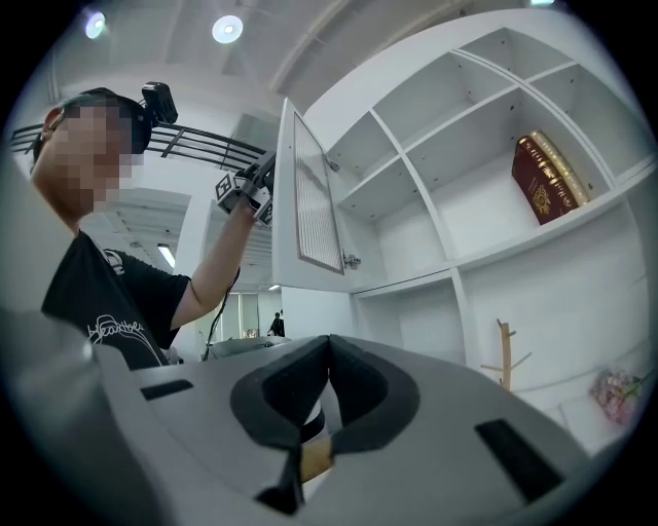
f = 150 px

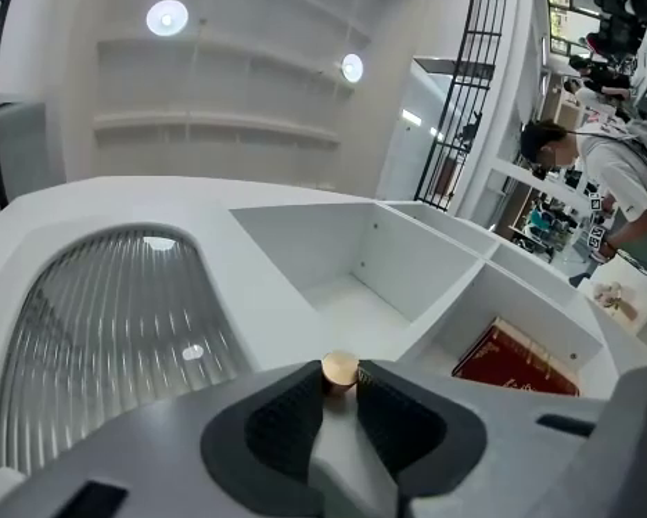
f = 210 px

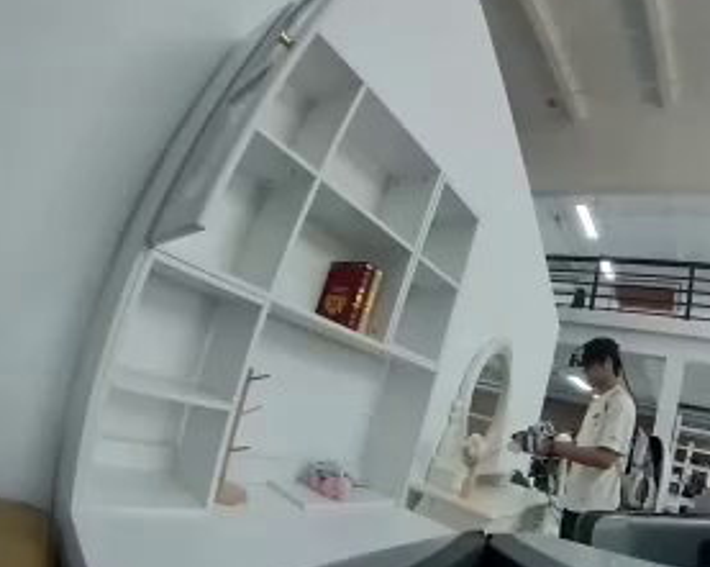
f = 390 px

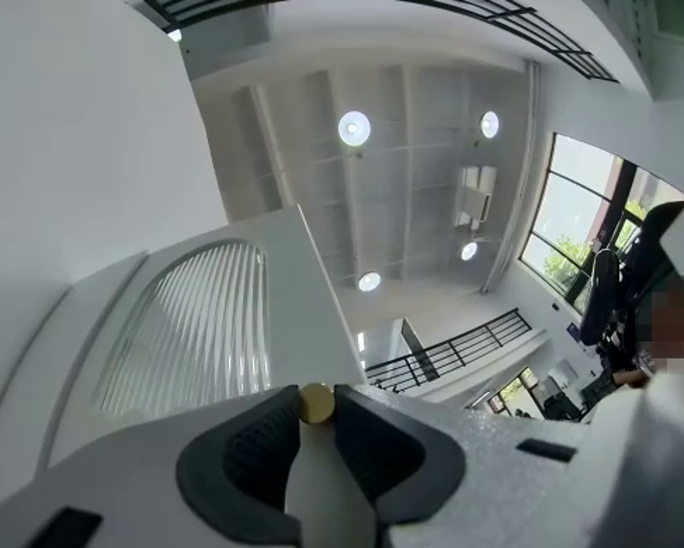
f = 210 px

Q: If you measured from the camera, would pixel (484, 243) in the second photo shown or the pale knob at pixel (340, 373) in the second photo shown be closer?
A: The pale knob at pixel (340, 373) in the second photo shown.
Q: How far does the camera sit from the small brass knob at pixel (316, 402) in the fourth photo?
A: 9.6 cm.
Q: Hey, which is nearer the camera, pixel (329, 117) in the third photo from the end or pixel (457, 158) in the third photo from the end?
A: Pixel (457, 158) in the third photo from the end.
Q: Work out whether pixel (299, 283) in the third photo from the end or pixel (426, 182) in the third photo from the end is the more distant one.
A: Pixel (426, 182) in the third photo from the end.
